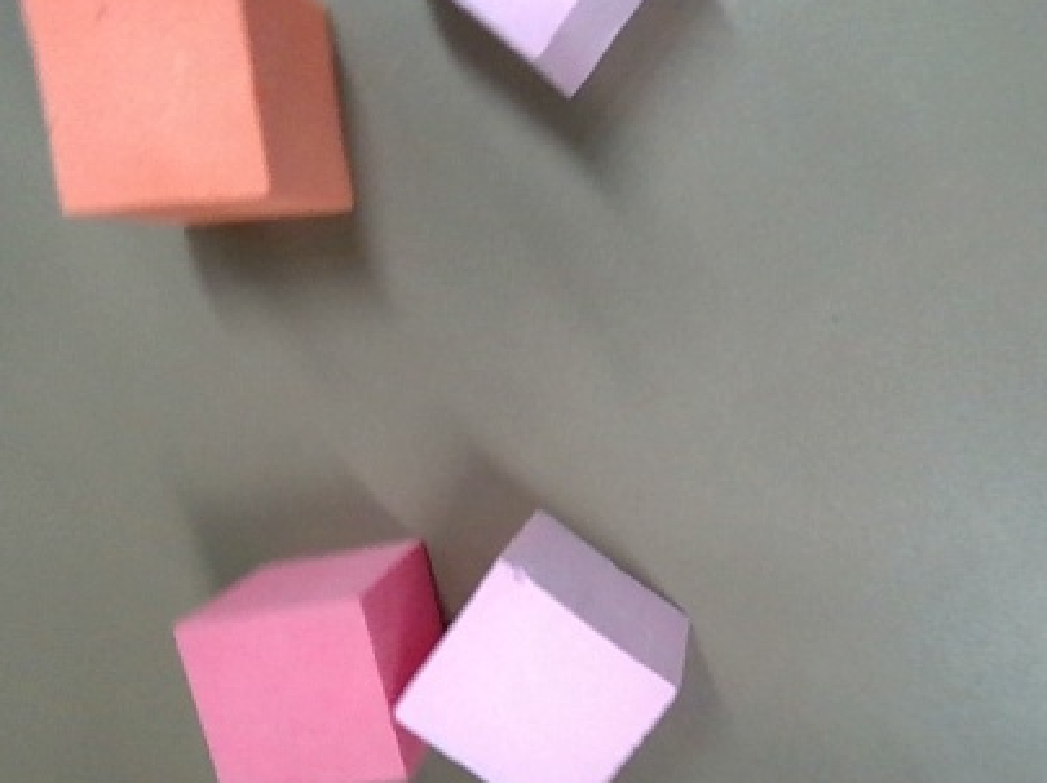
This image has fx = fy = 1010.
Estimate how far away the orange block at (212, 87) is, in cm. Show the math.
Physical size ≈ 8.1 cm
Opposite edges: (43, 106), (336, 74)
Size in pixels = sqrt((336 - 43)^2 + (106 - 74)^2) = 295 px
Depth = focal length * physical size / size in pixels = 1010 * 8.1 / 295 = 27.7 cm
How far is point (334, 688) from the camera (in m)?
0.292
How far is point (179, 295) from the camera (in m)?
0.333
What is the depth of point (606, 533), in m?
0.338
